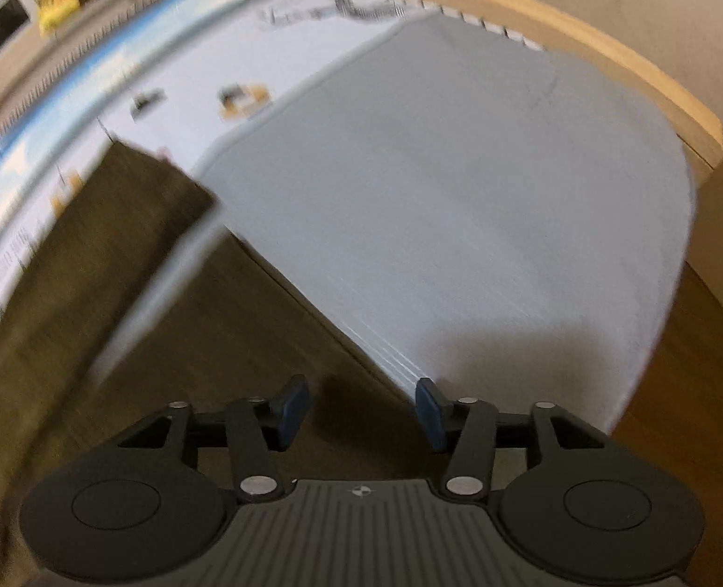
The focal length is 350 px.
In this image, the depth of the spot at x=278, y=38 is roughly 362 mm.
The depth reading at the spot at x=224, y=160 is 279 mm.
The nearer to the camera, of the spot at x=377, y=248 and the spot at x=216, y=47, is the spot at x=377, y=248.
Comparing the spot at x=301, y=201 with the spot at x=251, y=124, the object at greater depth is the spot at x=251, y=124.
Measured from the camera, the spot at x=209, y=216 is 256 mm away.
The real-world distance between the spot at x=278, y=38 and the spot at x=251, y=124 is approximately 191 mm.
